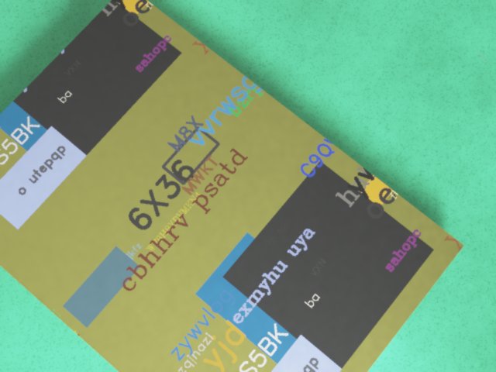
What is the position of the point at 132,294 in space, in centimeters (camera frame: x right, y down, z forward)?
(-5.7, 5.3, 34.9)

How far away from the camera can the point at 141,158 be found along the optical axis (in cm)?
36.7

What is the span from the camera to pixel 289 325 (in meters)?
0.345

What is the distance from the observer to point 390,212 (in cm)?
35.9

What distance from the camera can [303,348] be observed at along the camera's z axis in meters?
0.342

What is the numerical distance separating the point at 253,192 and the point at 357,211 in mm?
54

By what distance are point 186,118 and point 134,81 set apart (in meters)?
0.035

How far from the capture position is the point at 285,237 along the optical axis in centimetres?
35.6

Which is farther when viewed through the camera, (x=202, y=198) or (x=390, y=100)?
(x=390, y=100)

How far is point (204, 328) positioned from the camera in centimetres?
34.5

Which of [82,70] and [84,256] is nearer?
[84,256]

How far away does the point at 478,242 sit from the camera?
373 millimetres

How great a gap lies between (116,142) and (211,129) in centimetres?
5.0

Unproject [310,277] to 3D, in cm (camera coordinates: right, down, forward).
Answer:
(3.1, 4.5, 35.1)

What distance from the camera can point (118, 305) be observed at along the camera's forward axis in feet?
1.140

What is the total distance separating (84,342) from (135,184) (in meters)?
0.084

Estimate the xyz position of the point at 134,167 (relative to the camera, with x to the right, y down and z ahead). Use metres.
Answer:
(-0.058, -0.010, 0.365)

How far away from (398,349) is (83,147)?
0.192m

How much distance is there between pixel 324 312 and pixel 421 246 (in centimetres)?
5.9

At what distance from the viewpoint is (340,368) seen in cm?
34.0
